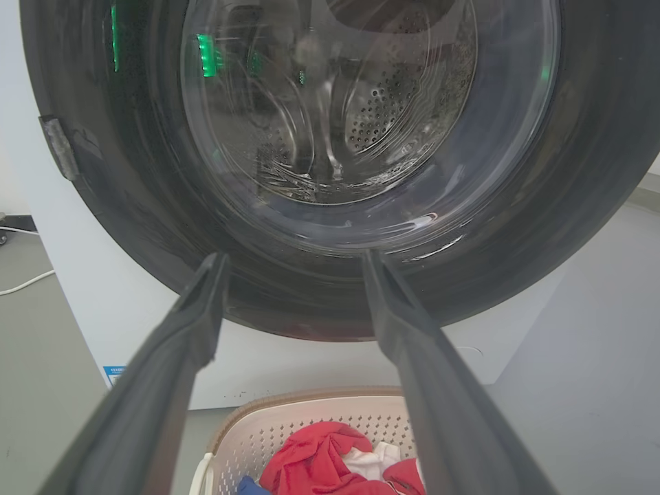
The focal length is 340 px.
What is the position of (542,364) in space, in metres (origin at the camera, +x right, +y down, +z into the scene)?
(0.417, 0.231, 0.681)

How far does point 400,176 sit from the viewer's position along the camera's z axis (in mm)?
387

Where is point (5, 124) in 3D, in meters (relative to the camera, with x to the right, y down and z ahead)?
(-0.260, -0.099, 0.244)

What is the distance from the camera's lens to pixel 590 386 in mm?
646

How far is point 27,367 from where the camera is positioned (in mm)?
569

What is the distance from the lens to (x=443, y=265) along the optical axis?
0.361 meters

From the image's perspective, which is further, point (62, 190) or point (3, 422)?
point (3, 422)

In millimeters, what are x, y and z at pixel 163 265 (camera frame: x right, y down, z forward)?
(-156, 17, 308)

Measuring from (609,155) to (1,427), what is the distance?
0.858 metres

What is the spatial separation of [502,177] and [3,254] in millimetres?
1135

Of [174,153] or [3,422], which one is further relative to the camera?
[3,422]

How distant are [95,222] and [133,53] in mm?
163

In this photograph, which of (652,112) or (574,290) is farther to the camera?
(574,290)

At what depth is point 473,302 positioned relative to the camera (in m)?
0.367

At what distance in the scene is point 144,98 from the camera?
0.247 metres

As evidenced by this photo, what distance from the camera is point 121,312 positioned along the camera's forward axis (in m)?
0.375

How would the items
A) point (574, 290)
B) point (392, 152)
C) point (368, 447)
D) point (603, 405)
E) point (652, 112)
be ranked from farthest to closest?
point (574, 290), point (603, 405), point (368, 447), point (392, 152), point (652, 112)

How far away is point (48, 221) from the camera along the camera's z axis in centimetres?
29.9

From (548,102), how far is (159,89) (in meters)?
0.327

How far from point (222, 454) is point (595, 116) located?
492mm

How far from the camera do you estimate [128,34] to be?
0.715ft

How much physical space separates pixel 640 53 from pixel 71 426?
806mm

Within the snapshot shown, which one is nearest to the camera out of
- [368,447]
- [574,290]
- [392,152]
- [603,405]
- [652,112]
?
[652,112]
